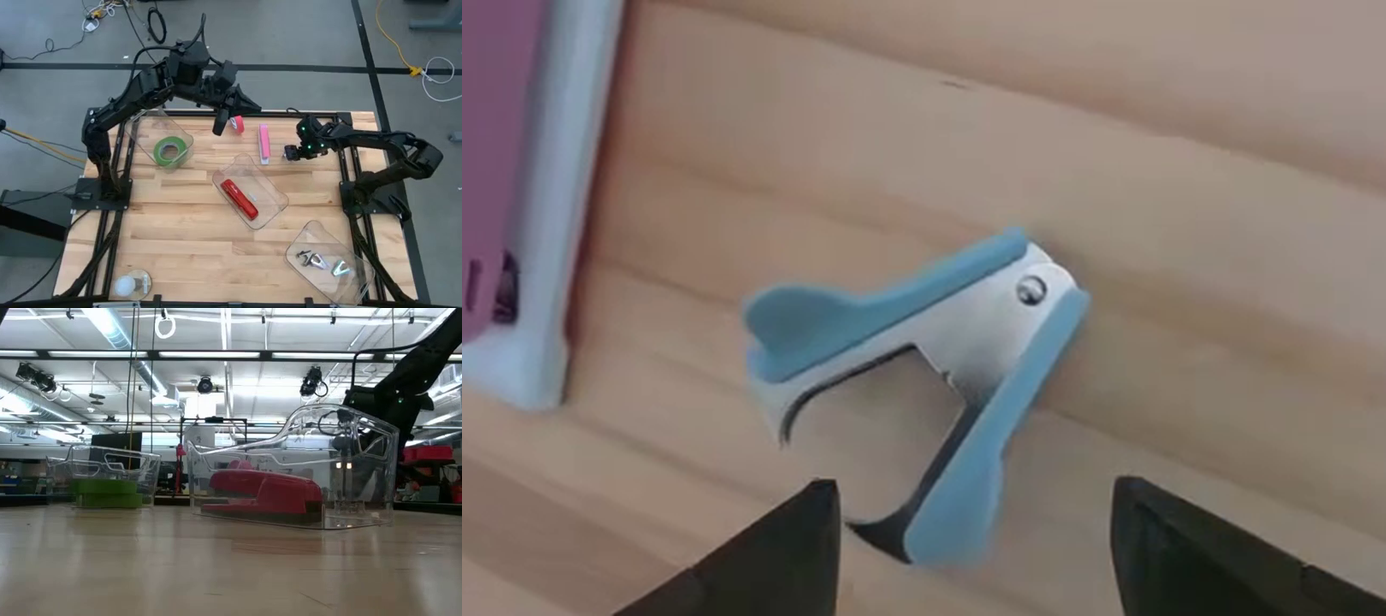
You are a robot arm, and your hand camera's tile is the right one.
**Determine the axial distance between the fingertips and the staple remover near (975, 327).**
The staple remover near (975, 327): 1.3 centimeters.

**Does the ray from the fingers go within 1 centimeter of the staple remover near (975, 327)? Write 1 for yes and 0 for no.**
0

